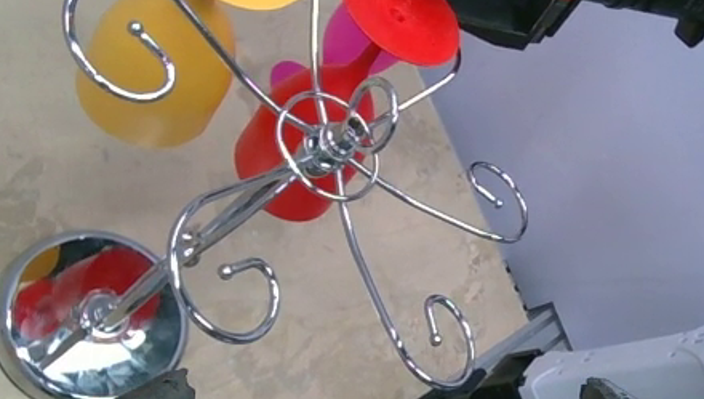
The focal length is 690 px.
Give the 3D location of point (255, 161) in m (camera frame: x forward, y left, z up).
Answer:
(0.483, 0.064, 0.025)

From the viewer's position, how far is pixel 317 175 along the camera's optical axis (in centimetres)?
33.9

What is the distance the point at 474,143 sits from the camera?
0.988 meters

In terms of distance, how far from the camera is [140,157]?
645 millimetres

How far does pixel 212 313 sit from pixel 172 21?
1.024 feet

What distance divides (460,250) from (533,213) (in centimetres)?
13.7

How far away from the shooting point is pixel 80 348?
1.734ft

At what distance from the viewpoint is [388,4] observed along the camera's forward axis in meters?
0.387

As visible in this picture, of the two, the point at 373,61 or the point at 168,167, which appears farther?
the point at 168,167

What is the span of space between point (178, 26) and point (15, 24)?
1.006 ft

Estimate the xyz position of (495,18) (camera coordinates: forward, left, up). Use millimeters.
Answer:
(432, -90, 111)

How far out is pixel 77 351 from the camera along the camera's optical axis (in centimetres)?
52.6

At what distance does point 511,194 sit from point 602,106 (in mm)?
178

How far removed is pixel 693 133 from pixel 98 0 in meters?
0.644

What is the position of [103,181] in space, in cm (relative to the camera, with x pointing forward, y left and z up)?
(61.4, 21.0, 1.3)

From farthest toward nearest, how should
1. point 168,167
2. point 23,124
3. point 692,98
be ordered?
point 692,98 → point 168,167 → point 23,124

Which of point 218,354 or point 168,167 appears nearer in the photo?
point 218,354

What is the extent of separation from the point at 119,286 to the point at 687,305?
2.154ft

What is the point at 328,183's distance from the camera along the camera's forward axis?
34.8 cm

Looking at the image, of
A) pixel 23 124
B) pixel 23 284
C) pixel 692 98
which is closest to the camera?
pixel 23 284

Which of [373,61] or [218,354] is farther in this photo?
[218,354]

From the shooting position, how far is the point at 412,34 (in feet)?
1.260

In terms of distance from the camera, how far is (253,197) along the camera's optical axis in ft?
1.157
